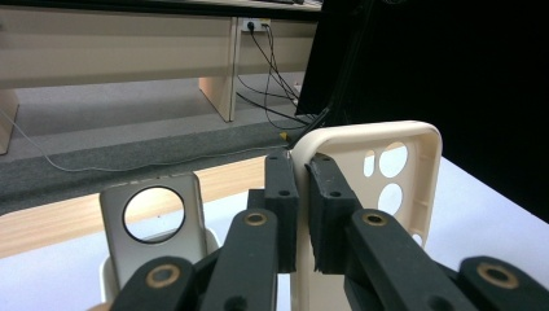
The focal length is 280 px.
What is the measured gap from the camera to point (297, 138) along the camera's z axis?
1.821m

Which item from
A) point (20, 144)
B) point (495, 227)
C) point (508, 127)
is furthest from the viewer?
point (20, 144)

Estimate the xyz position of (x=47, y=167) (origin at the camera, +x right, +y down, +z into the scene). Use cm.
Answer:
(-110.8, 5.9, 136.0)

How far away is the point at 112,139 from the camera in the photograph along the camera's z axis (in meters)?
1.602

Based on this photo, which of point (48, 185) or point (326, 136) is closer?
point (326, 136)

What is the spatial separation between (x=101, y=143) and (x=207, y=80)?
835mm

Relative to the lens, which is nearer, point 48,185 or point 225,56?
point 48,185

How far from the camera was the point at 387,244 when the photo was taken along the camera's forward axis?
62 mm

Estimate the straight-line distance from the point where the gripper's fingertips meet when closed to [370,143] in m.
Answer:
0.070

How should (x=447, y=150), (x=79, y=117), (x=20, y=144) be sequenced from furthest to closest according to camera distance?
(x=79, y=117)
(x=20, y=144)
(x=447, y=150)

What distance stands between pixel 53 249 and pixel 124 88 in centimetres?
207.7

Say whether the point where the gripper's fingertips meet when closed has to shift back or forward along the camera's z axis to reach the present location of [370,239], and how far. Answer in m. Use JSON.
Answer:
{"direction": "back", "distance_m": 0.049}

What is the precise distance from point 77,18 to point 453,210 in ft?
5.113

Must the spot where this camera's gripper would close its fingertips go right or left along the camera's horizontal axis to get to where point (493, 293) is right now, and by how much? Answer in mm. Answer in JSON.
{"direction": "right", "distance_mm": 30}

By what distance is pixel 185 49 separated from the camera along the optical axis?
1521 mm

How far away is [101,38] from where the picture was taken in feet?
4.304

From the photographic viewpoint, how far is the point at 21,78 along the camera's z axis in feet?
4.148

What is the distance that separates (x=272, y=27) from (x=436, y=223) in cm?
150.4

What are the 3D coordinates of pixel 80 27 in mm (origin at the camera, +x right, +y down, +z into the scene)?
(-868, -574, 1250)

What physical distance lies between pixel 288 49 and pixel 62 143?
55.57 inches

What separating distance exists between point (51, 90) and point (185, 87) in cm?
91.1

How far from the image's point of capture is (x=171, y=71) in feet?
5.122

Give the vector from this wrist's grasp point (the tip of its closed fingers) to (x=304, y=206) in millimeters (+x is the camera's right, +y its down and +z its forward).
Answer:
(2, 12, -5)

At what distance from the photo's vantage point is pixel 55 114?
1730 millimetres

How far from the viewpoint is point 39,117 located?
1.683 meters

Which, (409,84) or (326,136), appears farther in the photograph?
(409,84)

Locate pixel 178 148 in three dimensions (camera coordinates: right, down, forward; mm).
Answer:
(-554, -43, 1618)
